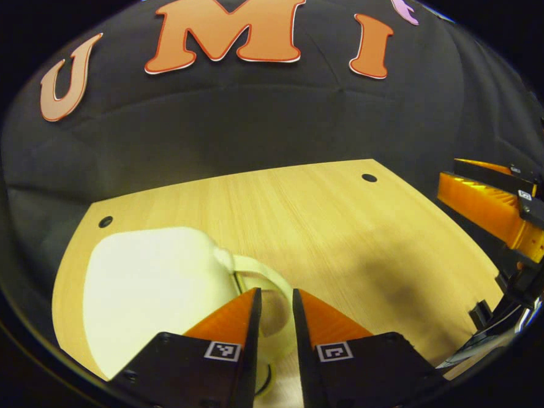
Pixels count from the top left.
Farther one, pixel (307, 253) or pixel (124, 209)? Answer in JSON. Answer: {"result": "pixel (124, 209)"}
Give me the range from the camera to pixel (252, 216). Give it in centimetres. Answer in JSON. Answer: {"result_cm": 48.5}
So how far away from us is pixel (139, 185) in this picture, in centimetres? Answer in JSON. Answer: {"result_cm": 53.5}
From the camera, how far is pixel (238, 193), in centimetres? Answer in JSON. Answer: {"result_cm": 55.3}
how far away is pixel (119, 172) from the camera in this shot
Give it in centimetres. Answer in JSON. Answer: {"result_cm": 47.8}
